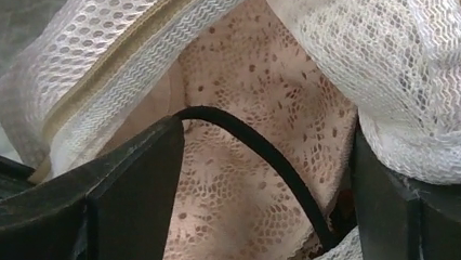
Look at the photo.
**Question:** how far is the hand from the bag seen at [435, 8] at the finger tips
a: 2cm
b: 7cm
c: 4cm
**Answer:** b

